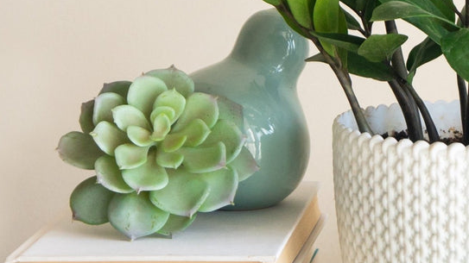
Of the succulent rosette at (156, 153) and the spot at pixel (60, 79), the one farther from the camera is the spot at pixel (60, 79).
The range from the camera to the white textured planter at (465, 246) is 95.5 cm.
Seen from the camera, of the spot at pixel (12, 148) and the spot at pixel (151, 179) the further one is the spot at pixel (12, 148).
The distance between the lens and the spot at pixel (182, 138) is 98.6 cm.
